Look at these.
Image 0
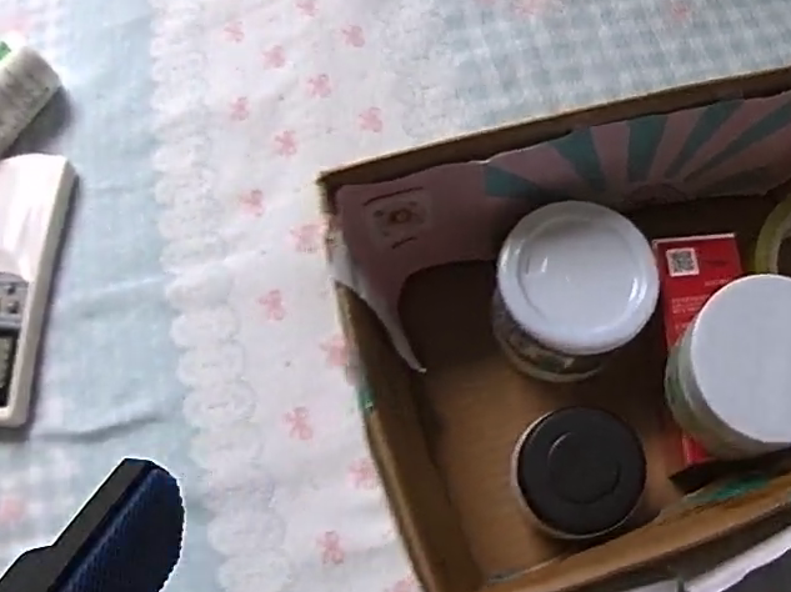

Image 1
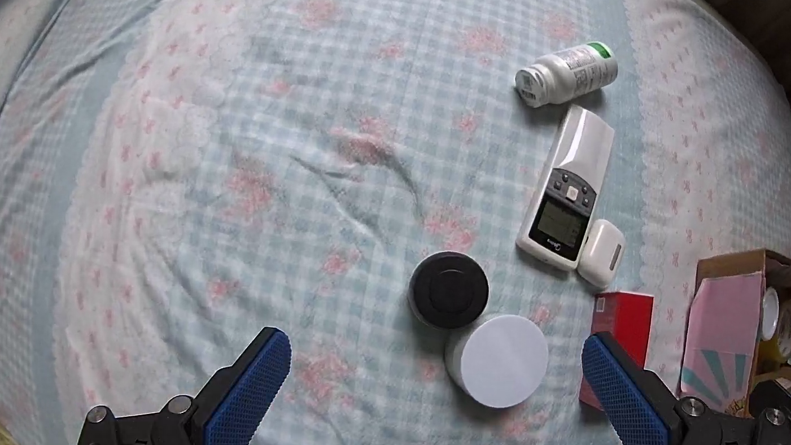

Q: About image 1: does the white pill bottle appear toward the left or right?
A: right
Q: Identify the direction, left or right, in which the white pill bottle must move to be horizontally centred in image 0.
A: right
